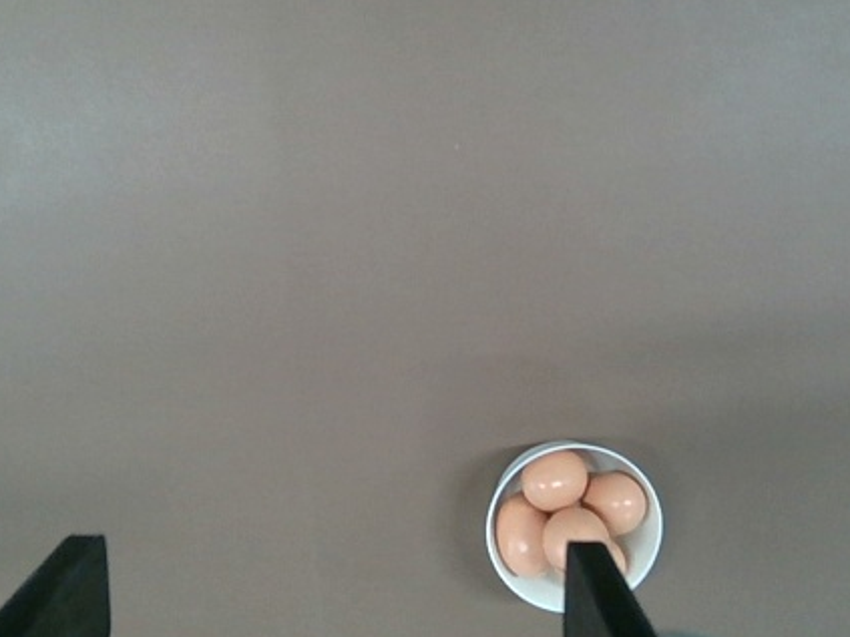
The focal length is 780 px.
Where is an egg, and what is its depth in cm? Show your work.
Location: (553, 481)
Edges: (523, 492), (587, 470)
Size in the image = √((587 − 523)² + (492 − 470)²) = 68 px
Real size ≈ 4.6 cm
Depth = focal length × real size ÷ size in the image = 780 × 4.6 ÷ 68 = 52.8 cm
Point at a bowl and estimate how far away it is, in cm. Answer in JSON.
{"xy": [543, 591], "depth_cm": 52.6}
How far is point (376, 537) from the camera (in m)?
0.57
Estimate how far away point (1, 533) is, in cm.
56.8
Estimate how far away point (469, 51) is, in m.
0.53
